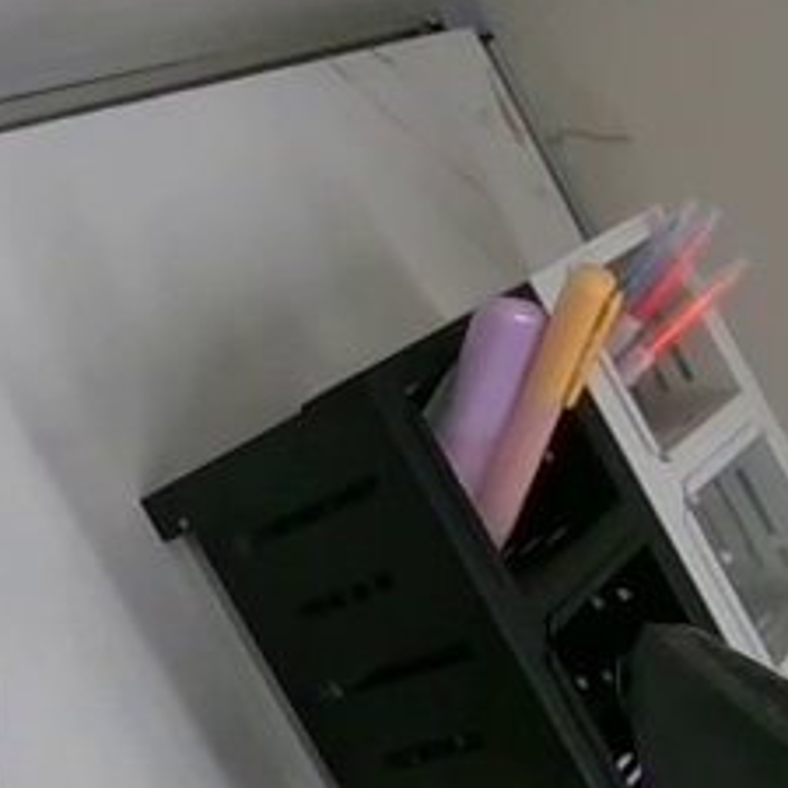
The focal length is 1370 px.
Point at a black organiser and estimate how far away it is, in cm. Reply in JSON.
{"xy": [439, 642], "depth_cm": 45.2}
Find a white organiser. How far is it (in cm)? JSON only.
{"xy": [737, 502], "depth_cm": 58.4}
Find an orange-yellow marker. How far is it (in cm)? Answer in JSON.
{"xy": [558, 362], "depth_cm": 44.0}
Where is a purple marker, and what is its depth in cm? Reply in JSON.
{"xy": [485, 386], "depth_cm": 44.4}
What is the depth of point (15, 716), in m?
0.464
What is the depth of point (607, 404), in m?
0.505
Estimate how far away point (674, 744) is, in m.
0.139
